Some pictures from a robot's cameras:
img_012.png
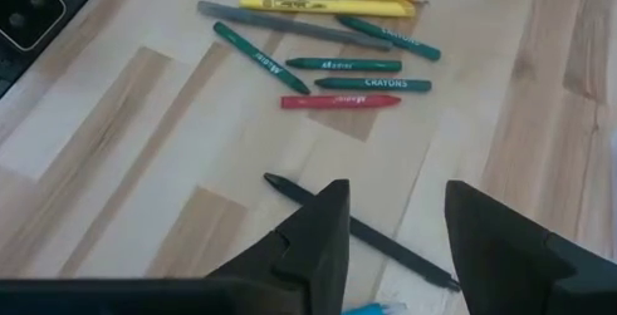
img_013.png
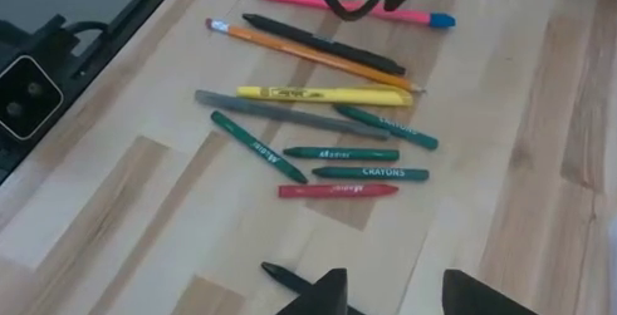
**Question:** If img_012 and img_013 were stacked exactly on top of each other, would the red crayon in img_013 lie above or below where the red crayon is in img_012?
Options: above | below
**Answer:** below

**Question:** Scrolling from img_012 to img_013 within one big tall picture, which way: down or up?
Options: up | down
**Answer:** up

